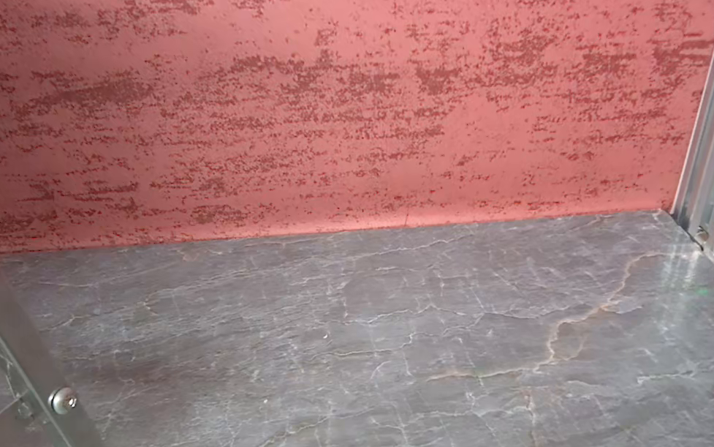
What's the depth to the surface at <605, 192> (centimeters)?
47.1 cm

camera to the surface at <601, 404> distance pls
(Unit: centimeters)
25.2 cm

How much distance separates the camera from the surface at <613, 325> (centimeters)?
30.8 cm

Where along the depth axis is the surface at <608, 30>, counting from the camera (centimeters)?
41.1 cm

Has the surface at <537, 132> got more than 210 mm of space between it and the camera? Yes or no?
yes

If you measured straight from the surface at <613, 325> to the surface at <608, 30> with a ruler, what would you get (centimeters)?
23.5 cm

